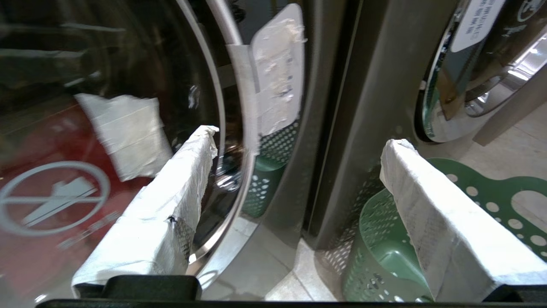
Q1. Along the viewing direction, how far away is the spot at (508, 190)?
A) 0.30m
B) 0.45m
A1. B

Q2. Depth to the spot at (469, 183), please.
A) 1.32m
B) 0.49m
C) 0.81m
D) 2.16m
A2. B

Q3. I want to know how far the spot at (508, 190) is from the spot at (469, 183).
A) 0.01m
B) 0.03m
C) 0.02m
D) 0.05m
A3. D

